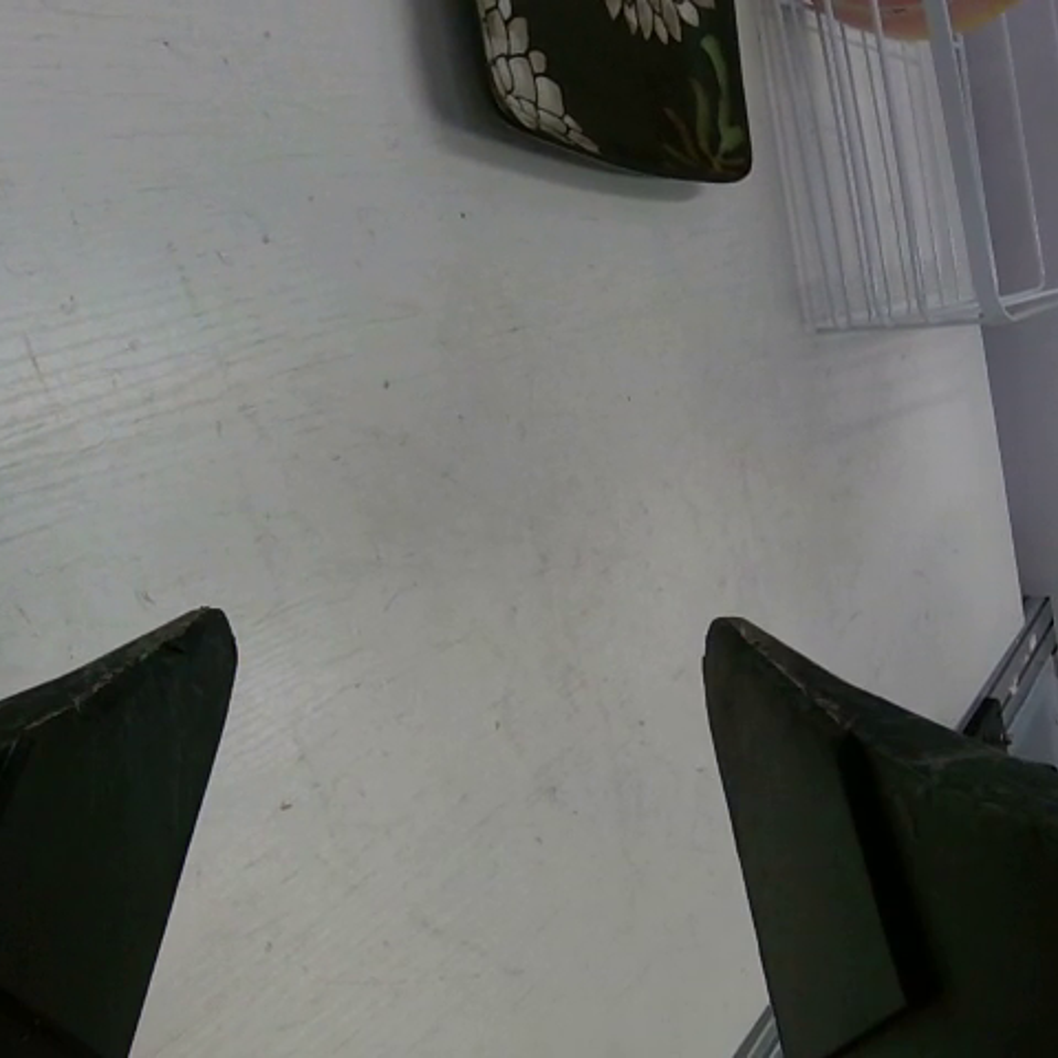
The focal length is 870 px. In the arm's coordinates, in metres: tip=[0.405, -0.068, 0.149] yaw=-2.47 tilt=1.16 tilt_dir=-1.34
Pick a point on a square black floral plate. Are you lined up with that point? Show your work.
Square black floral plate: pixel (631, 82)
Spot straight below the gripper: (142, 627)
Offset right in the image ≈ 0.209 m
Offset up in the image ≈ 0.252 m
Image right, in the arm's axes = (cos(yaw), sin(yaw)) = (cos(-2.47), sin(-2.47)) = (-0.783, -0.622)
Image up, in the arm's axes = (-sin(yaw), cos(yaw)) = (0.622, -0.783)
Move = offset right × image right + offset up × image up = 0.209 × (-0.783, -0.622) + 0.252 × (0.622, -0.783) = (-0.007, -0.327) m
Goal = tip + move = (0.405, -0.068) + (-0.007, -0.327) = (0.398, -0.395) m
Length of the move = √((-0.007)² + (-0.327)²) = 0.327 m
Lined up (within 0.02 m)? 0.327 ≥ 0.02, so no
